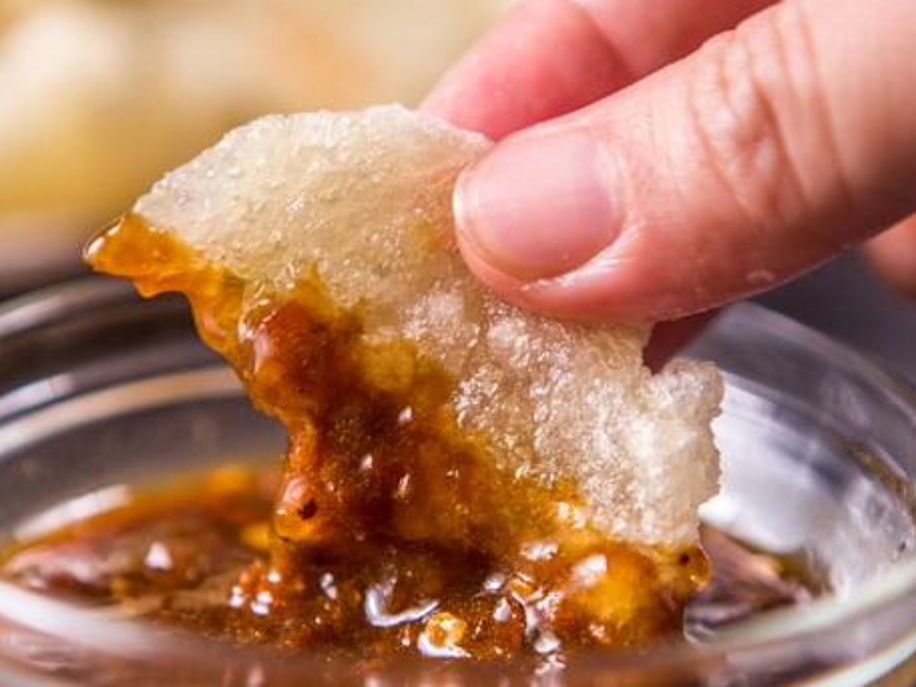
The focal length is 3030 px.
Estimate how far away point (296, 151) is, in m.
0.251
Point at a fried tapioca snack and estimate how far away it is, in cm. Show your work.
Location: (424, 402)
Edge pixels: (195, 161), (641, 637)
Size in the image = sqrt((641 - 195)**2 + (637 - 161)**2) = 652 px
Actual size ~ 5.5 cm
Depth = focal length * actual size / size in the image = 3030 * 5.5 / 652 = 25.6 cm
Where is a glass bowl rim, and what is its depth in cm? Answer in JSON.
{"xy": [191, 643], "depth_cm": 22.3}
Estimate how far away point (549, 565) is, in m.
0.252
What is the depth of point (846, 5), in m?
0.238
